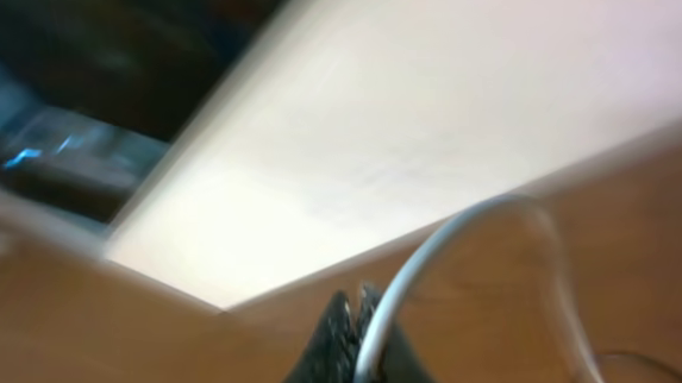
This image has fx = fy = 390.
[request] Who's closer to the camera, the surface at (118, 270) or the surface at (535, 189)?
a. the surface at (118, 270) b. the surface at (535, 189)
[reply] b.
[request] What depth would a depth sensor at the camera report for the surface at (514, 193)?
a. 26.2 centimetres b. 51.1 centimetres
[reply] b.
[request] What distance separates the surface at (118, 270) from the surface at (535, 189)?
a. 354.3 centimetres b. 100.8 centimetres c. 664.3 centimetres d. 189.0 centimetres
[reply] b.
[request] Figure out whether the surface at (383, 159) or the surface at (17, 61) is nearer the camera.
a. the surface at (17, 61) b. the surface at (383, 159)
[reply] b.
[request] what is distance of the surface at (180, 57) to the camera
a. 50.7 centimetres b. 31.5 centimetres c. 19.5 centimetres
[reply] a.
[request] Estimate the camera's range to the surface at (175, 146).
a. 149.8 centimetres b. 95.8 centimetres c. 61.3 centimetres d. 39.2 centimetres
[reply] c.
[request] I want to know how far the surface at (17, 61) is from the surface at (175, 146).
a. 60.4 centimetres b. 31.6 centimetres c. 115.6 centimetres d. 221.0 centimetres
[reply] b.
